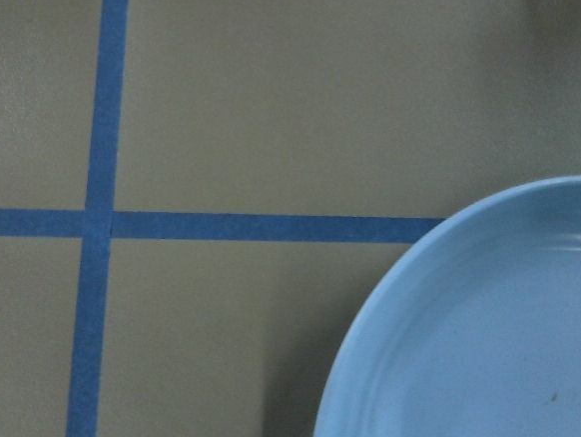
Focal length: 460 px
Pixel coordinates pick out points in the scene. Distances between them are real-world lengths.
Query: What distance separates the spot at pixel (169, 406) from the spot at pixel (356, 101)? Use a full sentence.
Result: Taking depth into account, the spot at pixel (169, 406) and the spot at pixel (356, 101) are 132 millimetres apart.
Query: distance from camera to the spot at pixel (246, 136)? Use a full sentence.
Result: The z-distance from the camera to the spot at pixel (246, 136) is 178 millimetres.
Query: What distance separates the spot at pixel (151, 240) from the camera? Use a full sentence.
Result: The camera's distance to the spot at pixel (151, 240) comes out to 169 millimetres.
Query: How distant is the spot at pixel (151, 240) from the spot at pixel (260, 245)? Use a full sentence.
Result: In the real scene, the spot at pixel (260, 245) and the spot at pixel (151, 240) are separated by 40 millimetres, point to point.
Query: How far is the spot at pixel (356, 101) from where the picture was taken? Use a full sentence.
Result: The camera sees the spot at pixel (356, 101) at a depth of 183 millimetres.
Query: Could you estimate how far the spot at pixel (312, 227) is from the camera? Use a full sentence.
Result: The depth of the spot at pixel (312, 227) is 174 millimetres.
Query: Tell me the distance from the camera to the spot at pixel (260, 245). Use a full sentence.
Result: From the lens, the spot at pixel (260, 245) is about 172 millimetres away.
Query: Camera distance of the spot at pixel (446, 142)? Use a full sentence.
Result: Seen from the camera, the spot at pixel (446, 142) lies at a depth of 183 millimetres.
